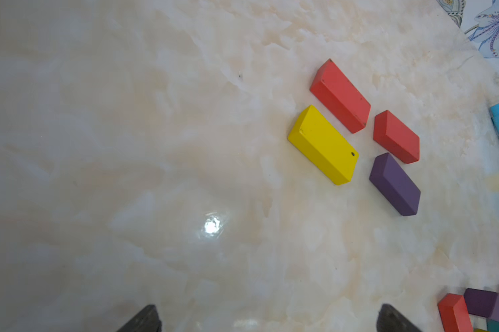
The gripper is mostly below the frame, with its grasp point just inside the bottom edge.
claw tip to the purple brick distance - 0.178 m
